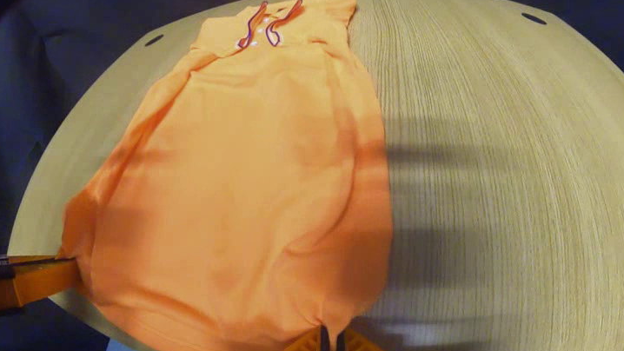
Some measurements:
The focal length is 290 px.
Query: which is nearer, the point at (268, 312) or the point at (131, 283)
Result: It looks like the point at (268, 312) is nearer.
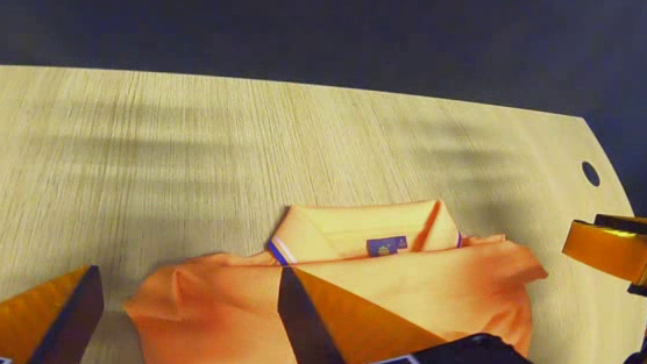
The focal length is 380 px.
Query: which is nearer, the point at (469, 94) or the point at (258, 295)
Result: It looks like the point at (258, 295) is nearer.
